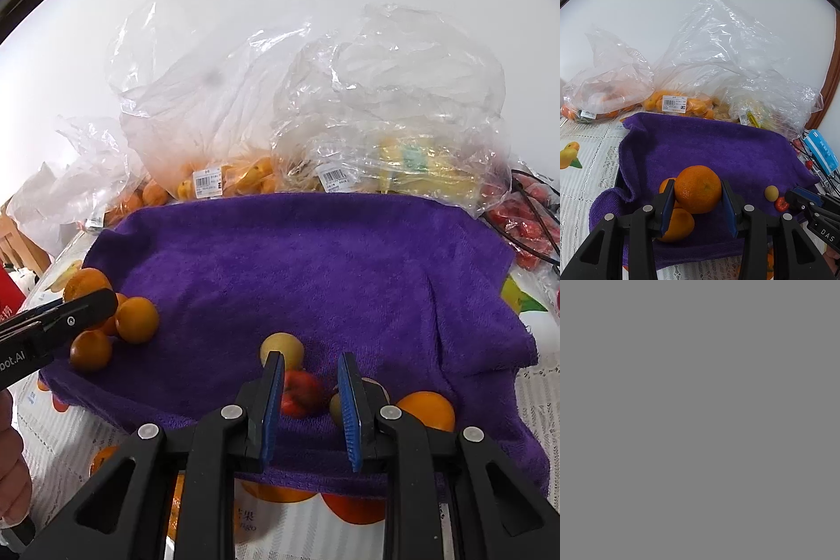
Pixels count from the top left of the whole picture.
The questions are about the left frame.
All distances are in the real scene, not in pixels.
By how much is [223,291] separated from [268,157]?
179 millimetres

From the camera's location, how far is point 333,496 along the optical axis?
10.0cm

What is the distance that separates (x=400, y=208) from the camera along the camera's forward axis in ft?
0.683

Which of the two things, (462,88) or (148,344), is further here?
(148,344)

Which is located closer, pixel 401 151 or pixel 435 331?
pixel 435 331

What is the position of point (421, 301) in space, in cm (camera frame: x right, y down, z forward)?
(9.1, 1.4, 16.1)

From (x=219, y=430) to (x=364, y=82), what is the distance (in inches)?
8.61

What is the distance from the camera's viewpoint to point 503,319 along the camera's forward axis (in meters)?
0.106

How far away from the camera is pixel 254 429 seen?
71 millimetres

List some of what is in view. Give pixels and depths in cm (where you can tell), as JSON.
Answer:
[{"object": "small red fruit", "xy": [301, 393], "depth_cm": 12.3}, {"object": "yellow-green round fruit", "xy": [282, 346]}, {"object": "orange", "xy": [427, 409], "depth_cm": 9.5}]

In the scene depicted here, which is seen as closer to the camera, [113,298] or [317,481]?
[317,481]

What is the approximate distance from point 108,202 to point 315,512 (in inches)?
16.15

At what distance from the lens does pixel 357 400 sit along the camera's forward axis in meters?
0.081

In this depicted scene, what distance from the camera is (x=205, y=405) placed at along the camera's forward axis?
0.477ft

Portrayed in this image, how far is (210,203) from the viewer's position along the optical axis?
10.34 inches

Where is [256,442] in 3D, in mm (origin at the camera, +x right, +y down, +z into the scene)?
(-8, 45, 67)

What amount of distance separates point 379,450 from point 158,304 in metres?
0.203

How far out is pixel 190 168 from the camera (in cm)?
32.6
